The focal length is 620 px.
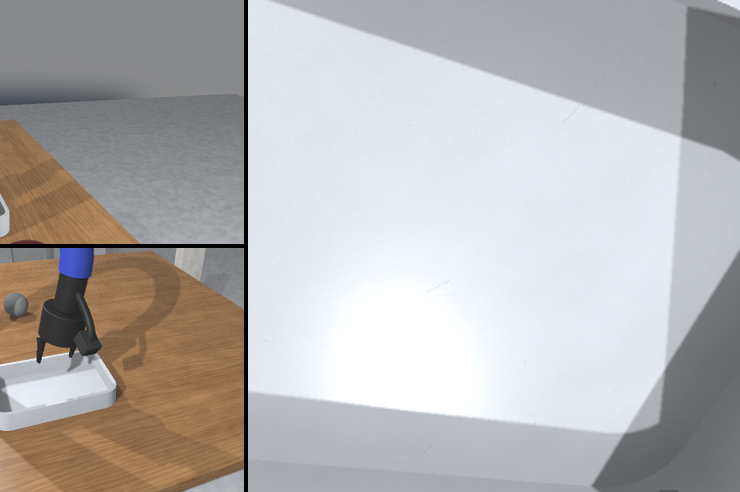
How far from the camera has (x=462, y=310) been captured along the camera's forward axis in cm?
16.4

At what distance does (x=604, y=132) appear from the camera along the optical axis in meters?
0.152

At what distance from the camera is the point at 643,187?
16.2 centimetres

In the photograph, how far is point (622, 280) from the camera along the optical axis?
0.175 meters

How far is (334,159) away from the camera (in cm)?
13.6

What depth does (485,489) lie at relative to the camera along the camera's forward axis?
0.633 feet

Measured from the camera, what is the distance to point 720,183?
168 mm

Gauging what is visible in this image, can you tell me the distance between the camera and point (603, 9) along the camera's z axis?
0.138 m

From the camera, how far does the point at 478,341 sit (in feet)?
0.559
